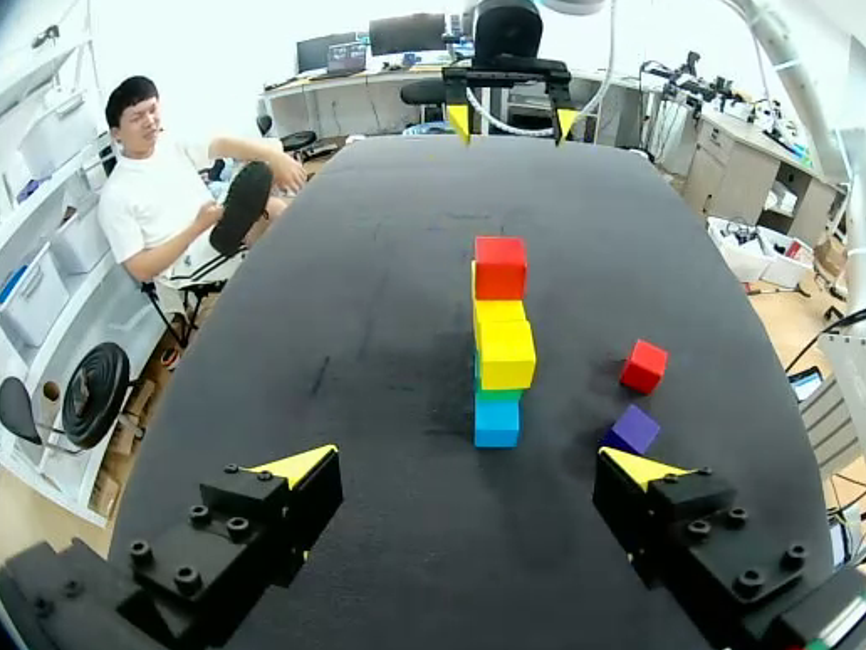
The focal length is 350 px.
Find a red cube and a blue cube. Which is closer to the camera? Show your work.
Red cube: pixel (500, 256), depth ≈ 21.1 cm
Blue cube: pixel (495, 415), depth ≈ 23.4 cm
Depths: 21.1 < 23.4
Answer: red cube
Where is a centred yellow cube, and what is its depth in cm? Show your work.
Location: (507, 348)
Opposite edges: (507, 321), (507, 388)
Apparent size = 388 − 321 = 67 px
Physical size ≈ 4.0 cm
Distance from the camera = focal length × physical size ÷ apparent size = 350 × 4.0 ÷ 67 = 20.9 cm
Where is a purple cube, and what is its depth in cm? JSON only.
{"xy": [635, 432], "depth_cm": 22.4}
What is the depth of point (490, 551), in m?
0.198
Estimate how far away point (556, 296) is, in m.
0.360
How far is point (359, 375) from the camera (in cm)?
29.3
